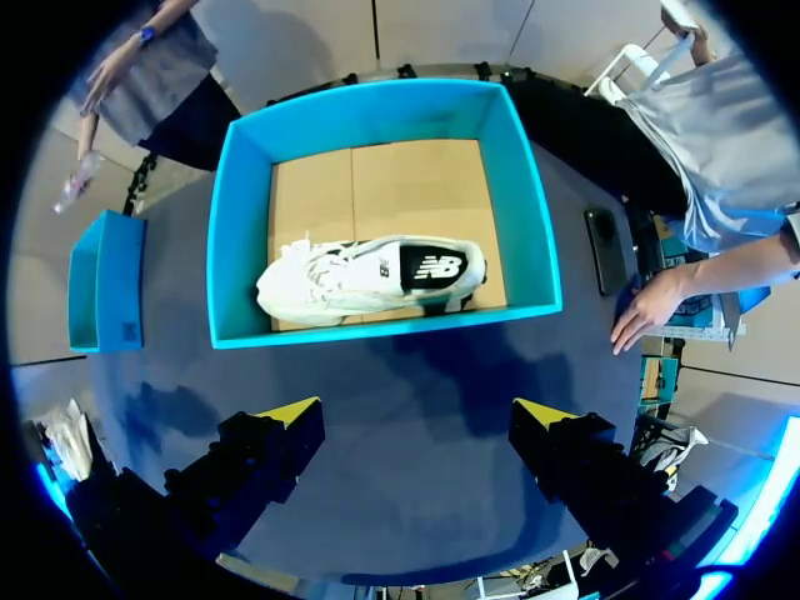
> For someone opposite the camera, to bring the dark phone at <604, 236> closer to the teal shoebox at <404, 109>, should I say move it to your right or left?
right
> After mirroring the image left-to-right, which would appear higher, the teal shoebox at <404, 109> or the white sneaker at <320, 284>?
the teal shoebox
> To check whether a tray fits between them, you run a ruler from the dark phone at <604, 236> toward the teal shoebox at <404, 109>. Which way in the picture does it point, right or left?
left
